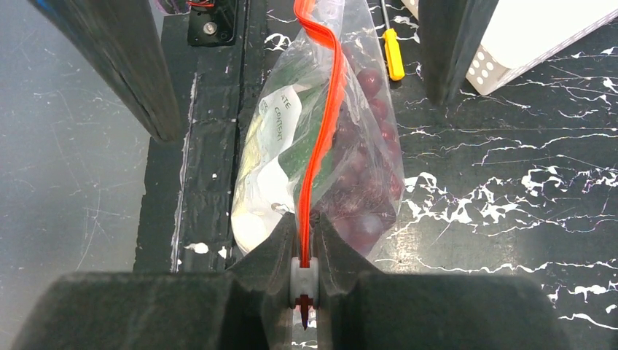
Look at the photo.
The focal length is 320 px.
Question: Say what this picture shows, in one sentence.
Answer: A gripper is at the red strip of a clear plastic bag with round dark red items inside, over a black marbled surface with a yellow-handled tool and a white perforated container nearby.

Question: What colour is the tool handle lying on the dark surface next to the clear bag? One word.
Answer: Yellow

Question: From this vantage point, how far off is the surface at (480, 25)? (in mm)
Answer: 85 mm

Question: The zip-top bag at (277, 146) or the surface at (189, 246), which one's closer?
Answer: The zip-top bag at (277, 146)

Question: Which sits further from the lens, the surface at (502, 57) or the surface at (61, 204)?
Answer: The surface at (61, 204)

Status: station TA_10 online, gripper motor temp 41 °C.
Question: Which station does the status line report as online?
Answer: The station reported online is TA_10.

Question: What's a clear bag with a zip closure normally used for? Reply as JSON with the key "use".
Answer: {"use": "storing food or small items"}

